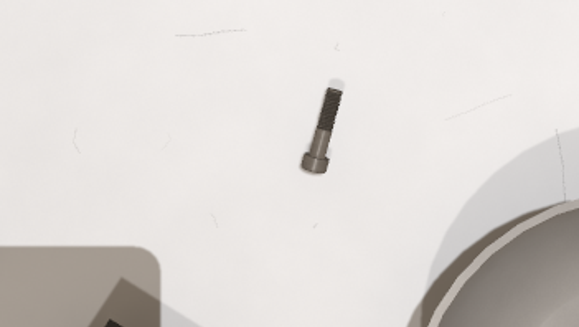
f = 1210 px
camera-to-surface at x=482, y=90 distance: 429 millimetres.
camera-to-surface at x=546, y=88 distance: 428 millimetres.
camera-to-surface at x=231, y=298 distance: 446 millimetres.
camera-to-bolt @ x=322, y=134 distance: 426 millimetres.
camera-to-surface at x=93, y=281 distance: 446 millimetres.
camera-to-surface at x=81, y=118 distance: 434 millimetres.
